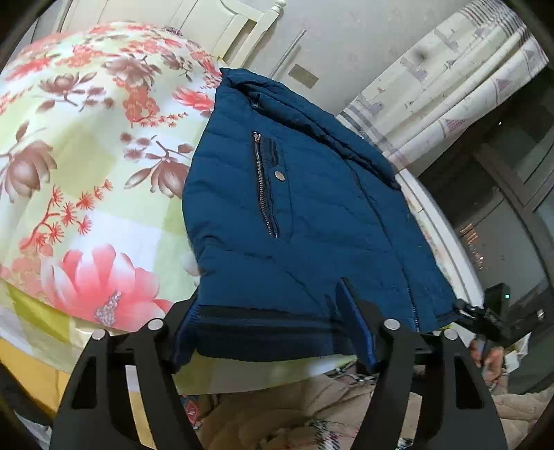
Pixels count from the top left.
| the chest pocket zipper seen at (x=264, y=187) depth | 18 centimetres |
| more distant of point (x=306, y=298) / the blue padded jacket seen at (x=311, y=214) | the blue padded jacket seen at (x=311, y=214) |
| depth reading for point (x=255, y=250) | 13 centimetres |
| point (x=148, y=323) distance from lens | 7 centimetres |
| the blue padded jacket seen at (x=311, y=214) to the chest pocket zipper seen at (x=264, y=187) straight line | 5 centimetres |
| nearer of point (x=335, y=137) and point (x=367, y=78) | point (x=335, y=137) |
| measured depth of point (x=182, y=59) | 28 centimetres |
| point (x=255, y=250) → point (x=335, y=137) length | 33 centimetres |
